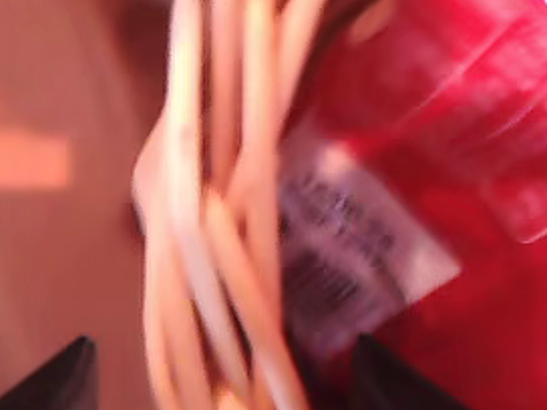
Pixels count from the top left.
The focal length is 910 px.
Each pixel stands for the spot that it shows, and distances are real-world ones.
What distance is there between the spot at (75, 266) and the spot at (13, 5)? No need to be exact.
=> ~6 cm
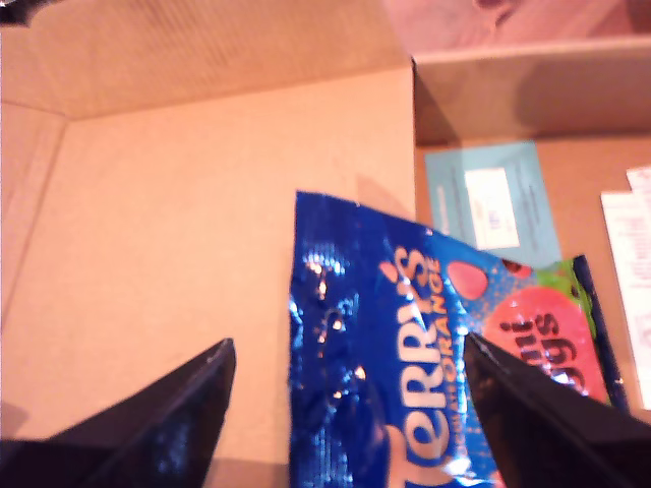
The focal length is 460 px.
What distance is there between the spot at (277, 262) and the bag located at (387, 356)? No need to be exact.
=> ~7 cm
